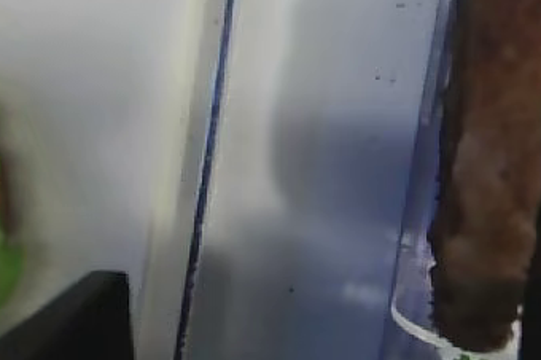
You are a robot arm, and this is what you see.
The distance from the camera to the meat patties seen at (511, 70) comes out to 4.5 inches.
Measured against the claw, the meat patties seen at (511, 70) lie right.
